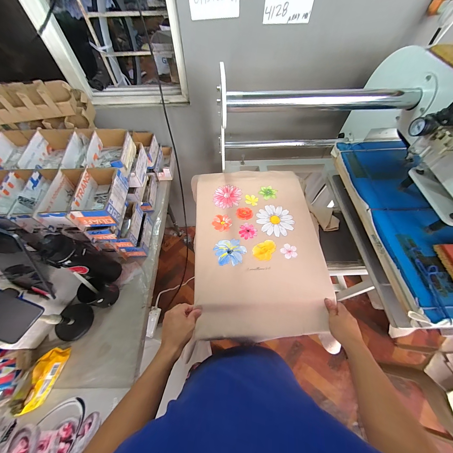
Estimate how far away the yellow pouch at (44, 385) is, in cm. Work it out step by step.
Opposite edges: (59, 347), (16, 416)
True size: about 22.5 cm
Apparent size = sqrt((59 - 16)^2 + (416 - 347)^2) = 81 px
Focal length: about 190 px
Distance from the camera = focal length * true size / apparent size = 190 * 22.5 / 81 = 52.8 cm
